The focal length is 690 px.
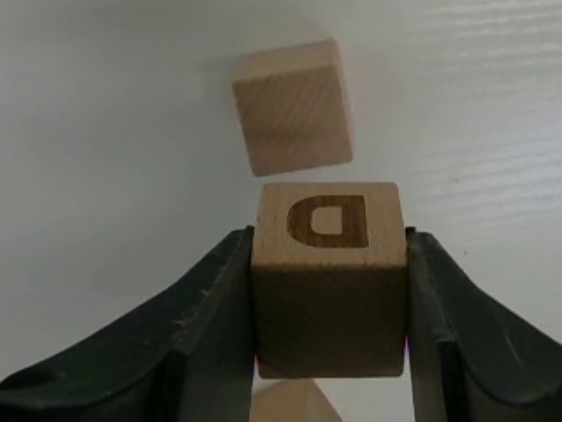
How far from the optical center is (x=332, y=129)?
0.195m

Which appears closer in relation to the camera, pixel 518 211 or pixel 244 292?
pixel 244 292

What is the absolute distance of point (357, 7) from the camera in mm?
206

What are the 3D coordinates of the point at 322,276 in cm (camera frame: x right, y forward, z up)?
(0.8, 12.7, -1.2)

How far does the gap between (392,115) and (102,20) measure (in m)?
0.095

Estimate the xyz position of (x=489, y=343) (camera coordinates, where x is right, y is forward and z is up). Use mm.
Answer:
(25, 83, -16)

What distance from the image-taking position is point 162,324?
9.5cm

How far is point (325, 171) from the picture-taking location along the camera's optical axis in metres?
0.232

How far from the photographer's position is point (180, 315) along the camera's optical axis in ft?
0.321

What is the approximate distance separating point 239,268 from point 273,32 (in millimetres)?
112

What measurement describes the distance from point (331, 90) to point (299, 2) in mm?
36

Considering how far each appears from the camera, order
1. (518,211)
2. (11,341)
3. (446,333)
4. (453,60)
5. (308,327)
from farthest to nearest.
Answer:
(11,341)
(518,211)
(453,60)
(308,327)
(446,333)

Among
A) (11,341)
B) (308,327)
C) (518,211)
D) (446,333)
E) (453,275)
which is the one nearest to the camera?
(446,333)

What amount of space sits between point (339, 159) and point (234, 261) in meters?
0.084

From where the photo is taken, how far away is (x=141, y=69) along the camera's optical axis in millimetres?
221

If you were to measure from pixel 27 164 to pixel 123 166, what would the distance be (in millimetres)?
32

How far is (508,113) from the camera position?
218 millimetres

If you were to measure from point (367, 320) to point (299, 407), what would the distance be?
13.5 centimetres

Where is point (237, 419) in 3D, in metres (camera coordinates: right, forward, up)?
(-0.007, 0.119, -0.034)

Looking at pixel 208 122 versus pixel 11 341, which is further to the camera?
pixel 11 341

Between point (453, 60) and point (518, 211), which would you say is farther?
point (518, 211)

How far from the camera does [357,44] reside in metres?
0.212

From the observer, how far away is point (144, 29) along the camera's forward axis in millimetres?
215
